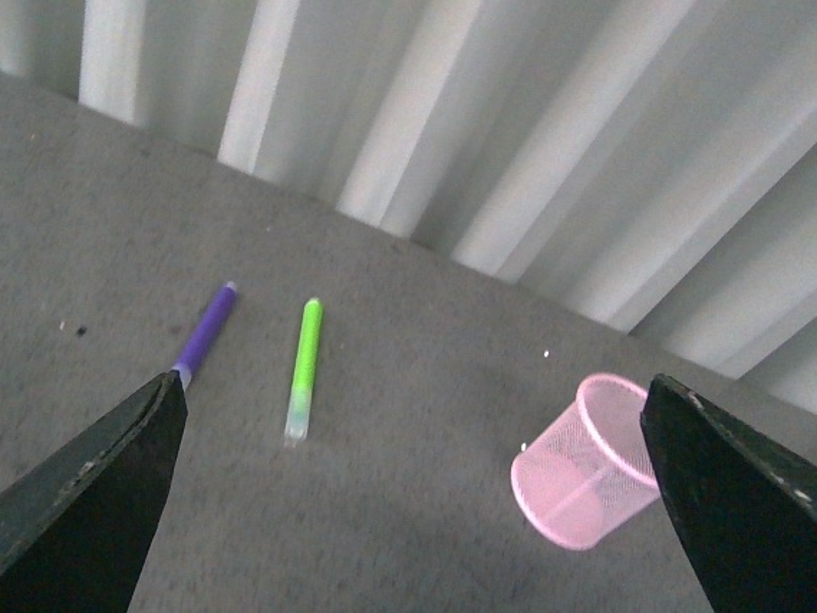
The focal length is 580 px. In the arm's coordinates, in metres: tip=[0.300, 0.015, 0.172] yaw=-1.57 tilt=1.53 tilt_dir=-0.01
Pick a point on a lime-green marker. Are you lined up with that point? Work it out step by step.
Lime-green marker: pixel (305, 368)
Spot straight below the gripper: below the image
Offset right in the image ≈ 0.029 m
Offset up in the image ≈ 0.248 m
Image right, in the arm's axes = (cos(yaw), sin(yaw)) = (cos(-1.57), sin(-1.57)) = (0.001, -1.000)
Image up, in the arm's axes = (-sin(yaw), cos(yaw)) = (1.000, 0.001)
Move = offset right × image right + offset up × image up = 0.029 × (0.001, -1.000) + 0.248 × (1.000, 0.001) = (0.248, -0.029) m
Goal = tip + move = (0.300, 0.015) + (0.248, -0.029) = (0.548, -0.014) m
Length of the move = √(0.248² + (-0.029)²) = 0.250 m
Lined up (within 0.02 m)? 0.250 ≥ 0.02, so no
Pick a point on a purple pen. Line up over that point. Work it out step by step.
Purple pen: pixel (218, 310)
Spot straight below the gripper: below the image
Offset right in the image ≈ -0.044 m
Offset up in the image ≈ 0.287 m
Image right, in the arm's axes = (cos(yaw), sin(yaw)) = (cos(-1.57), sin(-1.57)) = (0.001, -1.000)
Image up, in the arm's axes = (-sin(yaw), cos(yaw)) = (1.000, 0.001)
Move = offset right × image right + offset up × image up = -0.044 × (0.001, -1.000) + 0.287 × (1.000, 0.001) = (0.287, 0.044) m
Goal = tip + move = (0.300, 0.015) + (0.287, 0.044) = (0.587, 0.059) m
Length of the move = √(0.287² + 0.044²) = 0.290 m
Lined up before moving (within 0.02 m)? 0.290 ≥ 0.02, so no
